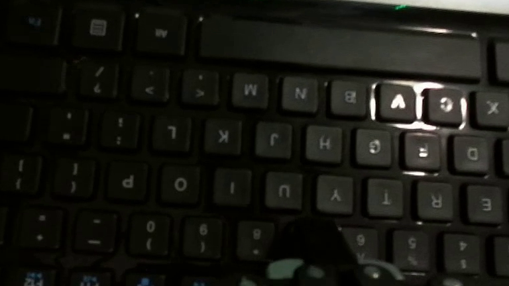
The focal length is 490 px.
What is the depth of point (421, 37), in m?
0.191
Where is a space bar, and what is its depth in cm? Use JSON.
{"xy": [339, 48], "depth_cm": 18.9}
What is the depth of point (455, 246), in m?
0.178
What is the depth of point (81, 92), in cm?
18.0
